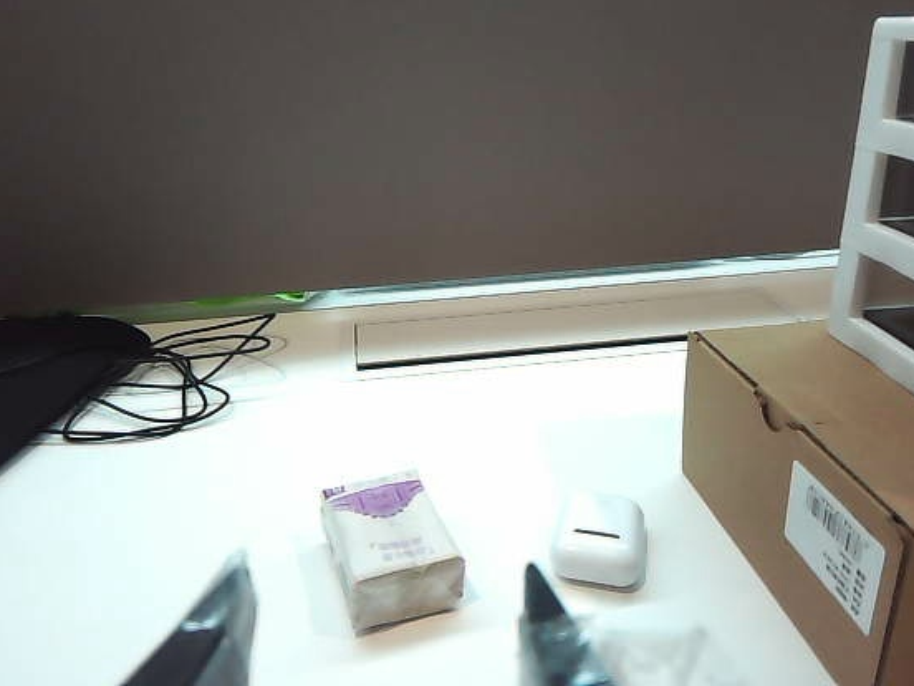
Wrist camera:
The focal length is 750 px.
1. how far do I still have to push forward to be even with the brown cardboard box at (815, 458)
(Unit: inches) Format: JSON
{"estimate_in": 6.7}
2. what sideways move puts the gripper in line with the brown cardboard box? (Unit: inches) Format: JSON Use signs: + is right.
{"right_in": 5.9}
